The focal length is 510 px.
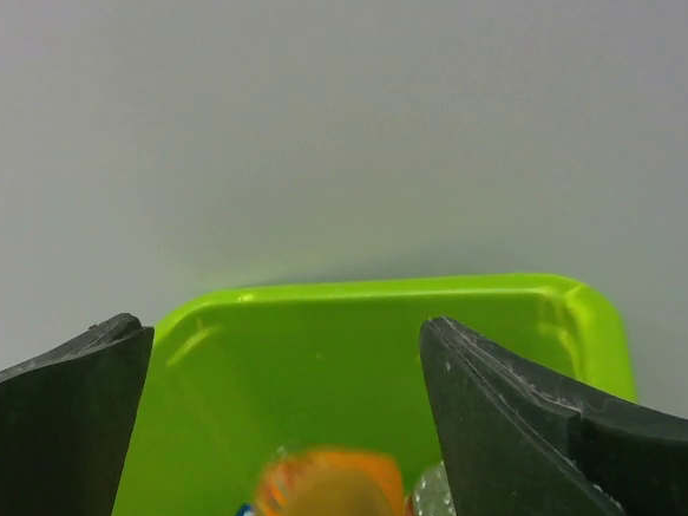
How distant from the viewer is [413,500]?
0.343 meters

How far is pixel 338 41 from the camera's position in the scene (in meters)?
0.281

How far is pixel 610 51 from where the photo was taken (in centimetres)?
25.8

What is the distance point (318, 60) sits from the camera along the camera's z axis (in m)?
0.288

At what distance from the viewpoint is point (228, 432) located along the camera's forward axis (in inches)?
15.23

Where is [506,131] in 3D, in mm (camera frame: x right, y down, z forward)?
(87, -68, 286)

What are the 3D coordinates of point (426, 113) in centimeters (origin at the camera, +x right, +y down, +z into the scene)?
(4.5, -8.0, 29.1)

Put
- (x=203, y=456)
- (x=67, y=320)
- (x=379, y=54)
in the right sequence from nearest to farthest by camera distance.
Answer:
(x=379, y=54) → (x=203, y=456) → (x=67, y=320)

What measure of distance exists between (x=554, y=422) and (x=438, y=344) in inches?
2.27

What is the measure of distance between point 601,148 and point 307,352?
218mm

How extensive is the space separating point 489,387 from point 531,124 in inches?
8.45

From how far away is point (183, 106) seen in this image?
317 mm

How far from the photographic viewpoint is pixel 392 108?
0.961 feet

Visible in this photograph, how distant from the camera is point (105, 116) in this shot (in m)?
0.330

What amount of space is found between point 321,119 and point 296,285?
112 millimetres

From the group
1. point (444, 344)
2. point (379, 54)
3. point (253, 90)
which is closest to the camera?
point (444, 344)

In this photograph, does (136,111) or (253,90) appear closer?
(253,90)

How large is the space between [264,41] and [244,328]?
19.4 centimetres

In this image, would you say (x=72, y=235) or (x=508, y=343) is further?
(x=72, y=235)

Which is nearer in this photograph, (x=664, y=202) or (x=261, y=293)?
(x=664, y=202)

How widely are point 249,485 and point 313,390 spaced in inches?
3.87

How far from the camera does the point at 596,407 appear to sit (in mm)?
84

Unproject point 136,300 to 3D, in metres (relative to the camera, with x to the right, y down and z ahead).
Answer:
(-0.172, 0.035, 0.410)
